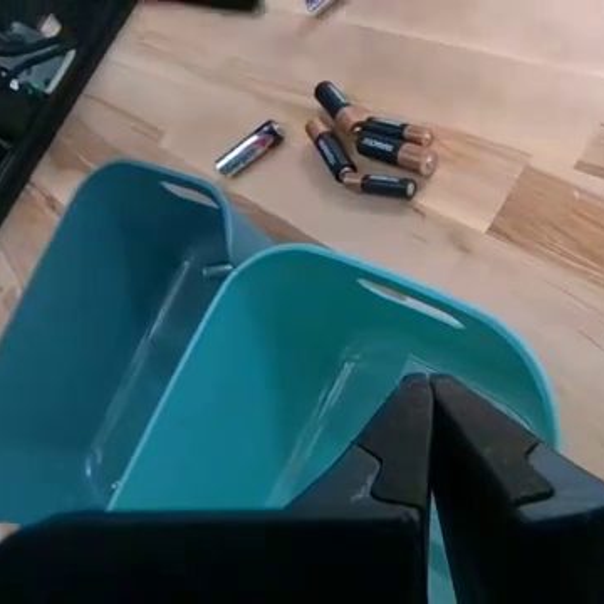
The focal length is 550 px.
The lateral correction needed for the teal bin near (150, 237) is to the left.
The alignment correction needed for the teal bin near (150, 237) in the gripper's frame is 6 inches left and 1 inch down.
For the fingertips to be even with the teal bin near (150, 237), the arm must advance 9 inches.
